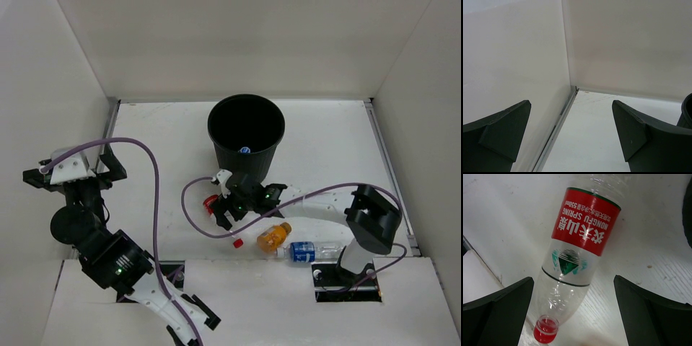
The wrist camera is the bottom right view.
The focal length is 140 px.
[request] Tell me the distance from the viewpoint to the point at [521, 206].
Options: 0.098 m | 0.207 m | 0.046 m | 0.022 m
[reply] 0.207 m
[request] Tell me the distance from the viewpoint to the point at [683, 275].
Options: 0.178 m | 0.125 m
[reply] 0.178 m
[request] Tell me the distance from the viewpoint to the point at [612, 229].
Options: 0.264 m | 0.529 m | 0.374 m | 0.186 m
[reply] 0.186 m
